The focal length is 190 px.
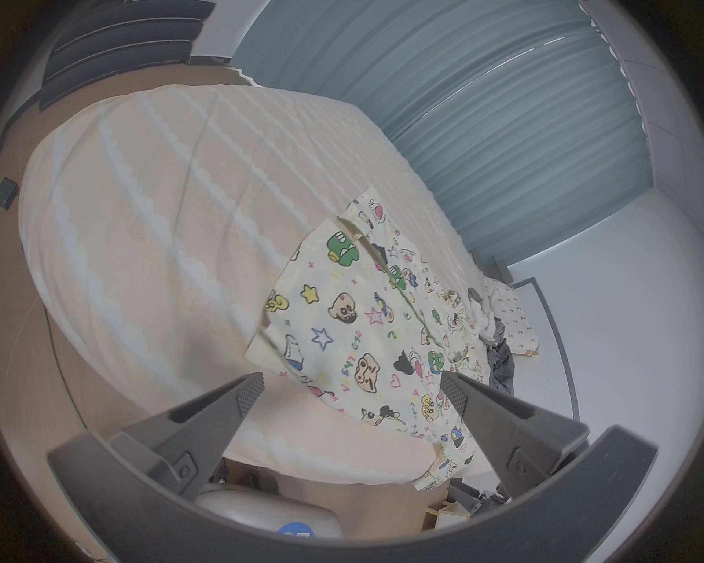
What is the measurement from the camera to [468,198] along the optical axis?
1.36 meters

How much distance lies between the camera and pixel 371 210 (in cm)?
39.2

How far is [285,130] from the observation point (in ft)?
1.03

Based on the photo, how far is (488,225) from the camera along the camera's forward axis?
1466 mm

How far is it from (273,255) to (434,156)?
155.2 cm

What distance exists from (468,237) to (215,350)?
1.99 meters

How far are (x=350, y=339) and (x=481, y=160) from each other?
1.67 m

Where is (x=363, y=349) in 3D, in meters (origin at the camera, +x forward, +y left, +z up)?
(0.233, -0.016, -0.086)

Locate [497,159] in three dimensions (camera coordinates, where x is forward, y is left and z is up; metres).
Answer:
(1.065, -1.116, 0.930)

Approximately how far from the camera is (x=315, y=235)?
0.23 metres

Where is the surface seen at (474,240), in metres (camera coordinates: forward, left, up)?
(1.625, -1.202, 0.399)

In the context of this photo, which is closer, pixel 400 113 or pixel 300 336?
pixel 300 336

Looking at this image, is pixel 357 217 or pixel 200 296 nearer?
pixel 200 296

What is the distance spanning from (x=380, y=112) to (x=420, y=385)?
1627mm

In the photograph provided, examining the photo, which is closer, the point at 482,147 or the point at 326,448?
the point at 326,448

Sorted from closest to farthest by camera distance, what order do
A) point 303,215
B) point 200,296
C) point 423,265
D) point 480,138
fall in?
point 200,296 → point 303,215 → point 423,265 → point 480,138

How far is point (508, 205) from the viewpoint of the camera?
1.27 meters

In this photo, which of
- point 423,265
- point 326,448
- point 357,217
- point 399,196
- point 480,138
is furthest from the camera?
point 480,138

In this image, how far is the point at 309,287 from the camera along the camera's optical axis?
214mm

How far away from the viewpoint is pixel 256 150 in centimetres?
24.1

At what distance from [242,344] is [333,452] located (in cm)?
14.9

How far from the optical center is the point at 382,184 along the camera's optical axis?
0.55 metres
